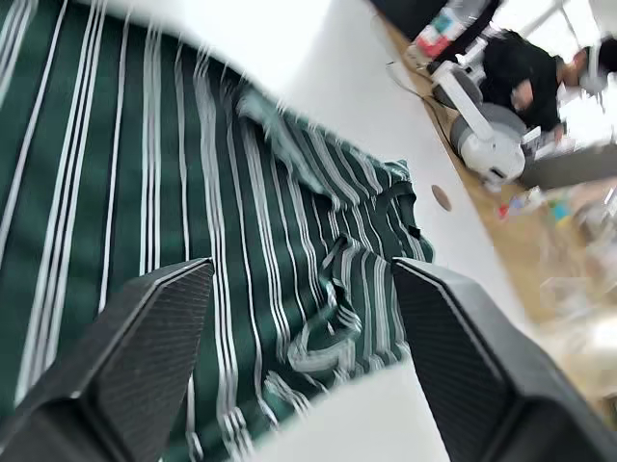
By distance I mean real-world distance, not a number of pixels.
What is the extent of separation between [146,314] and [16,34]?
8.19 inches

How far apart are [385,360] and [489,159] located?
1.918 feet

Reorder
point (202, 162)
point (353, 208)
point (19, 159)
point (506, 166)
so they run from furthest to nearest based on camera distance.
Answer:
1. point (506, 166)
2. point (353, 208)
3. point (202, 162)
4. point (19, 159)

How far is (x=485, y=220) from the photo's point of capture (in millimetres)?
514

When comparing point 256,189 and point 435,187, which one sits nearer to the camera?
point 256,189

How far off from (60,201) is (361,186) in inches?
9.42

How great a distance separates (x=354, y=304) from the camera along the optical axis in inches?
8.69

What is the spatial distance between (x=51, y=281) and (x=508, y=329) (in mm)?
161

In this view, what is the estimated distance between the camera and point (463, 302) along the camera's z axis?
0.210ft

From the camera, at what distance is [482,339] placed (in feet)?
0.18

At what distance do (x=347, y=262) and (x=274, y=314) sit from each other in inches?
3.37

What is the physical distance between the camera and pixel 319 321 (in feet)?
0.64

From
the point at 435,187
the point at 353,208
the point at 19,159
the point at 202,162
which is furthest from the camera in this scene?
the point at 435,187

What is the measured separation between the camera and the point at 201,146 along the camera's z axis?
20.4 centimetres

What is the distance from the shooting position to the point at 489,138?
61.0 centimetres

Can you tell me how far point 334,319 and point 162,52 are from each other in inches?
9.19

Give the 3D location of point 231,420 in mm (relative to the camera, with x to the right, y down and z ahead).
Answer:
(-35, 80, 136)

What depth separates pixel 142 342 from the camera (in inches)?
2.40

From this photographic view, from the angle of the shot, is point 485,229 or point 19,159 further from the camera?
point 485,229

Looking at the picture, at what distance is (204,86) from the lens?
0.760 feet

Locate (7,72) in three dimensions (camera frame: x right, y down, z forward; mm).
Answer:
(-155, -90, 145)

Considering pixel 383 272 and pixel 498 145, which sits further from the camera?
pixel 498 145

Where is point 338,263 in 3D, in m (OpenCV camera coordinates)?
(0.025, 0.012, 0.233)
